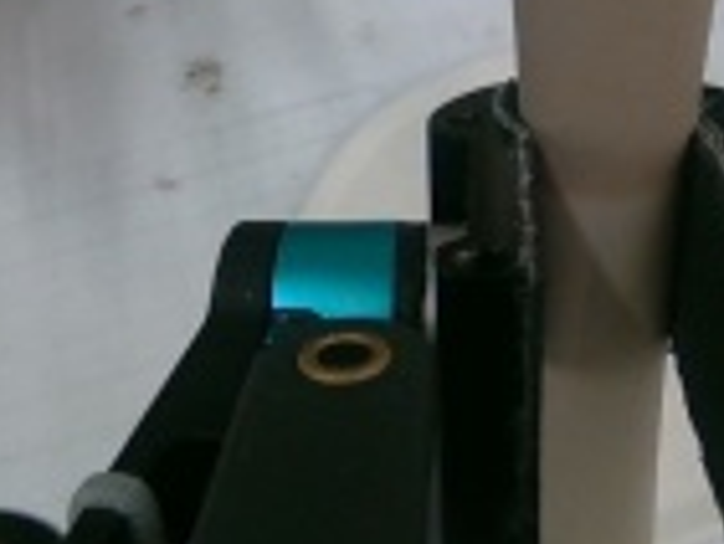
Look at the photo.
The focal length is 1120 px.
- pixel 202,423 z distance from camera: 7.7 cm
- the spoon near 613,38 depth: 8.4 cm
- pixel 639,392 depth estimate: 11.4 cm
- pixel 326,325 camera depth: 7.7 cm
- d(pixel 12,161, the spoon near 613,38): 43.4 cm
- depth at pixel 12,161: 48.4 cm
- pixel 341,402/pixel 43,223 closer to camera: pixel 341,402
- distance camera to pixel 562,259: 9.9 cm
